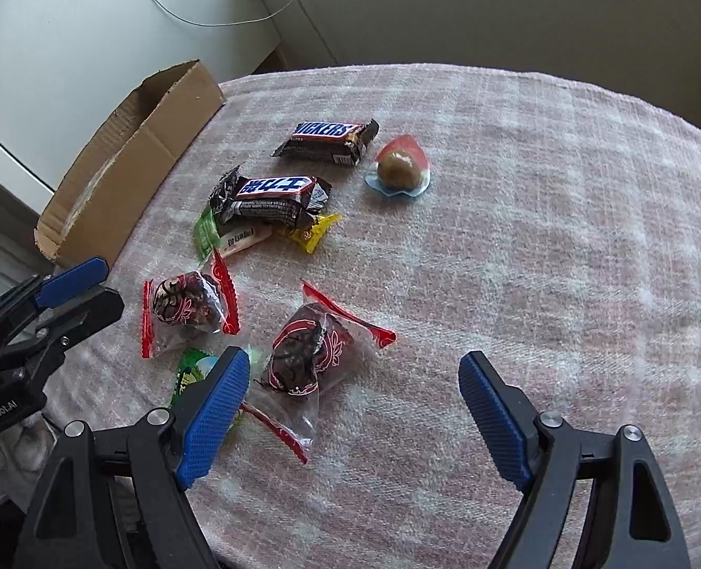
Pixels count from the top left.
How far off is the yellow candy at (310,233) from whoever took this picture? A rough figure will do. It's 18 centimeters away.
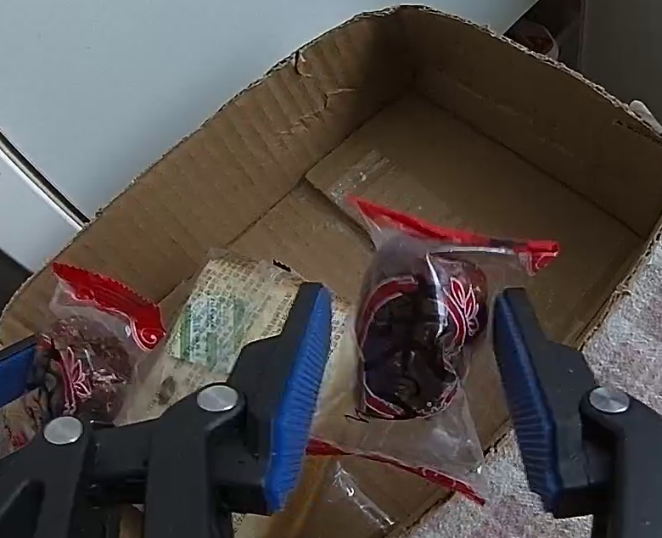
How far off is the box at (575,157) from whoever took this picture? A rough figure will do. It's 20 centimeters away.
